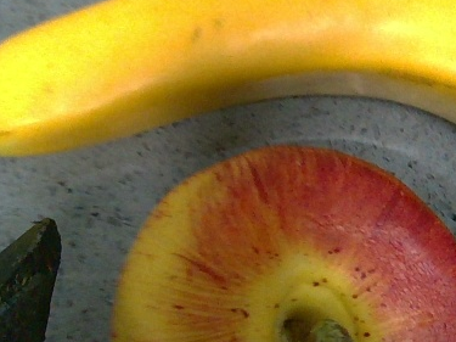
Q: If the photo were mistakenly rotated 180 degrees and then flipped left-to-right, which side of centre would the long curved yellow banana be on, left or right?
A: right
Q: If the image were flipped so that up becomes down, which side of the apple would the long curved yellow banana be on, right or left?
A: right
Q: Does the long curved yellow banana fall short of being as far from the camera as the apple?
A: no
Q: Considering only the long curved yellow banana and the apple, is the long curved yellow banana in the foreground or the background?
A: the background
